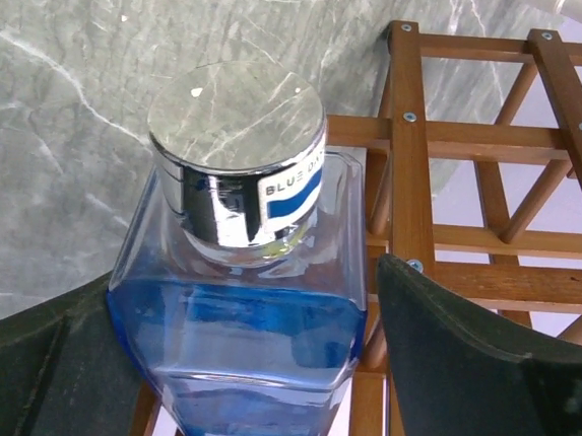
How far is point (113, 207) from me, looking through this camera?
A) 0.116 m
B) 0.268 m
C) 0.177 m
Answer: B)
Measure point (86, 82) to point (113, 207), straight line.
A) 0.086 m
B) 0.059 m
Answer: A)
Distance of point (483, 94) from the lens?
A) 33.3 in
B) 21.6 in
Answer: B)
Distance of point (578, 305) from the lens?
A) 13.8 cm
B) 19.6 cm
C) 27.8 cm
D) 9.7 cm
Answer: B)
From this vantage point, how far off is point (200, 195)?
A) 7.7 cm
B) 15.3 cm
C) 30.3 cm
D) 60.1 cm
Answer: A)
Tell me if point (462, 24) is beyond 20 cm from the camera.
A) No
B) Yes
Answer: B)
